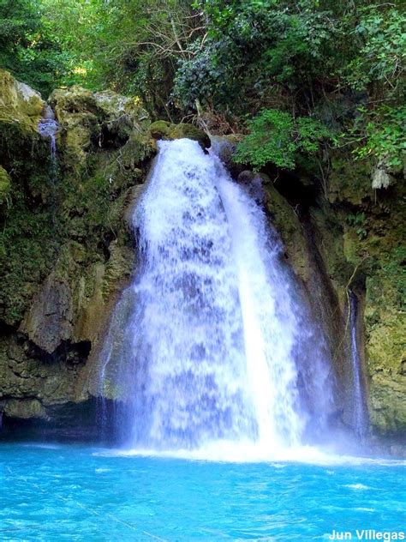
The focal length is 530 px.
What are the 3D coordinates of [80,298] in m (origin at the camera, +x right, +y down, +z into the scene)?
(-2.35, 0.54, 10.23)

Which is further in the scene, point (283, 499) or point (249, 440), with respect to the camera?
point (249, 440)

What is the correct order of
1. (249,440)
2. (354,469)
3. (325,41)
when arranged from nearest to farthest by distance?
(354,469)
(249,440)
(325,41)

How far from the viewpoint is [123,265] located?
10.3m

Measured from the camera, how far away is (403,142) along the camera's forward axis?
8180 millimetres

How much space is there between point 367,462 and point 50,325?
602 centimetres

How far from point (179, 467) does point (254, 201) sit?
251 inches

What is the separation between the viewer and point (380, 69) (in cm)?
916

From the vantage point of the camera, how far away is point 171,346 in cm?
963

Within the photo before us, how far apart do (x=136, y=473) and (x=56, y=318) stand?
4.17 m

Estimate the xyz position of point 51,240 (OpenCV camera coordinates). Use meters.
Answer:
(-3.13, -0.63, 10.99)

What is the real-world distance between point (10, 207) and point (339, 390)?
289 inches

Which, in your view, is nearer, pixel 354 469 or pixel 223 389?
pixel 354 469

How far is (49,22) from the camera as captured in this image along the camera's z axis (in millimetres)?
19109

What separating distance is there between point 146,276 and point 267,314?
2.46 m

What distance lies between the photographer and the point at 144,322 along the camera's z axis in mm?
9734

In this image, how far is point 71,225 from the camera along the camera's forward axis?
1105 cm

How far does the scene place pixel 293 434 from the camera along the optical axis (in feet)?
30.3

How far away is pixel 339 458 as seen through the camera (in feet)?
27.0

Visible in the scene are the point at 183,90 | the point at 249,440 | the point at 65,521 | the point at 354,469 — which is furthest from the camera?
the point at 183,90

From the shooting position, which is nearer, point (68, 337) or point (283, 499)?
point (283, 499)

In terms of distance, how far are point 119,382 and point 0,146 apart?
17.6 ft

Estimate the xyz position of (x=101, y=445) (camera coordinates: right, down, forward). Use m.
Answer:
(-1.84, 3.16, 9.62)
